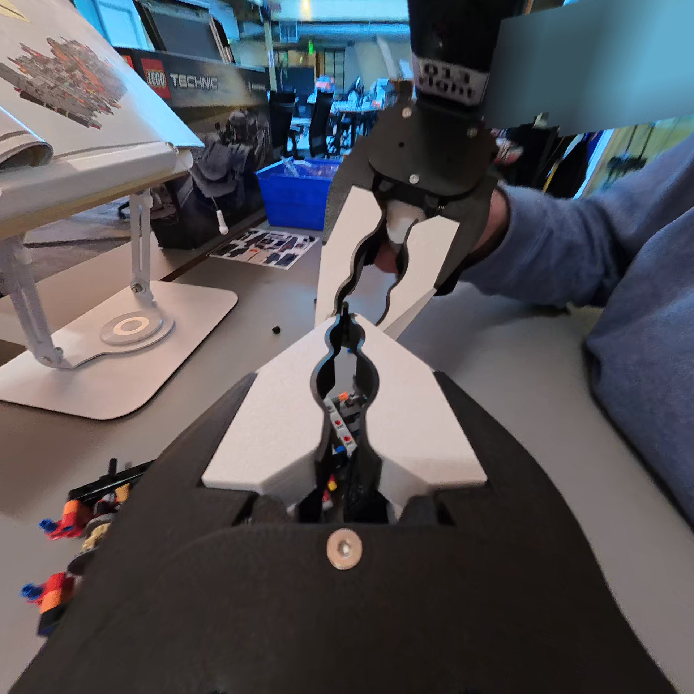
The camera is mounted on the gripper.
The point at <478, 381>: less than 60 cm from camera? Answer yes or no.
yes

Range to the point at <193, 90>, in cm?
I'd say 46.1 cm.

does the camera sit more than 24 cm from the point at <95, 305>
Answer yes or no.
yes

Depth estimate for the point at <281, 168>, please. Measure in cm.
The camera is 66.0 cm from the point at <281, 168>.

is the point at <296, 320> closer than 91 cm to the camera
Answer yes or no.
yes

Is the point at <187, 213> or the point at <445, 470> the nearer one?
The point at <445, 470>.

